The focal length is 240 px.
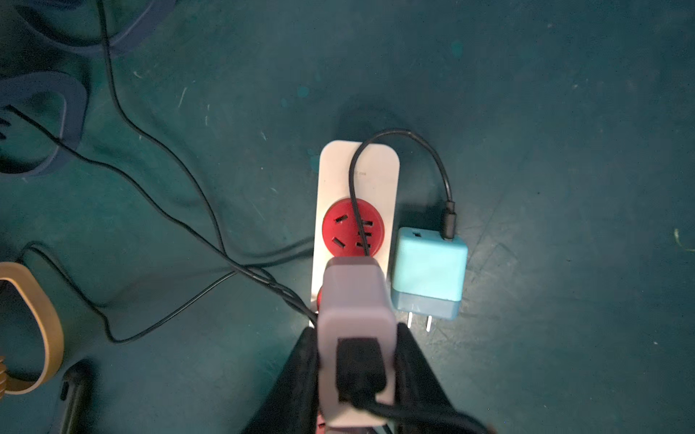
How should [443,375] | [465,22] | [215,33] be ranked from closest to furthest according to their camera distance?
[465,22], [215,33], [443,375]

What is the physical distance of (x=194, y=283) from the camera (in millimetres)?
205

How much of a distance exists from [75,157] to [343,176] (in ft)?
0.75

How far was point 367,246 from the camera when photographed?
5.80 inches

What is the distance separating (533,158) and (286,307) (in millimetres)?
200

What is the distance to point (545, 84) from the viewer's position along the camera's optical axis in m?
0.14

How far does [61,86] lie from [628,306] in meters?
0.42

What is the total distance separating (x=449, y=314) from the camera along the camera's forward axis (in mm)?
150

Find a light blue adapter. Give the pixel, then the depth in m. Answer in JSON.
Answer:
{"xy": [429, 278], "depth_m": 0.149}

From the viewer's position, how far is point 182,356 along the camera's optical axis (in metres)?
0.22

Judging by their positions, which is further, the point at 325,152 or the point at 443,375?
the point at 443,375

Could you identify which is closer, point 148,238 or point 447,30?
point 447,30

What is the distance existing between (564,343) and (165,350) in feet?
1.06

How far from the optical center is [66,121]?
0.616 ft

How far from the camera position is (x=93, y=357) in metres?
0.24

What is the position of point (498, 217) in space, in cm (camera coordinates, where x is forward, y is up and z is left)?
(16.1, -0.7, -10.0)

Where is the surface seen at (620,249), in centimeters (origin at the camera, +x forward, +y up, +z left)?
(15.4, -2.6, -17.3)

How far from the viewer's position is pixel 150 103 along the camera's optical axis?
183 millimetres

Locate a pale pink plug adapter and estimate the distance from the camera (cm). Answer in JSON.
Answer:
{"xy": [354, 300], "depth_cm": 8.0}
